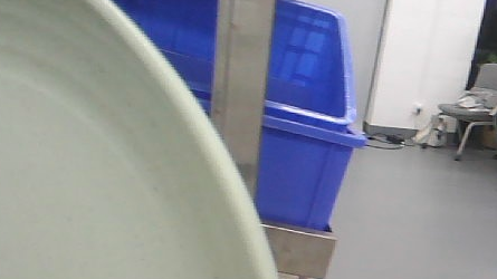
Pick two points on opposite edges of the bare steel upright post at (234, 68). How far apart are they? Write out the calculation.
Real span ≈ 6.1 cm
Edges: (213, 67), (267, 72)
Span in the image = √((267 − 213)² + (72 − 67)²) = 54 px
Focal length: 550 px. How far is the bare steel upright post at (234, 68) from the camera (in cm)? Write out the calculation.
Depth = focal length × real span / span in the image = 550 × 6.1 / 54 = 62.1 cm
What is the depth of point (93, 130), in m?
0.139
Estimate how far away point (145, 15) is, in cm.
94.4
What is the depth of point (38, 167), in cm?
15.1
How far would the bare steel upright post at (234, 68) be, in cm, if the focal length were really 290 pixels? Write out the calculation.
Depth = focal length × real span / span in the image = 290 × 6.1 / 54 = 32.8 cm
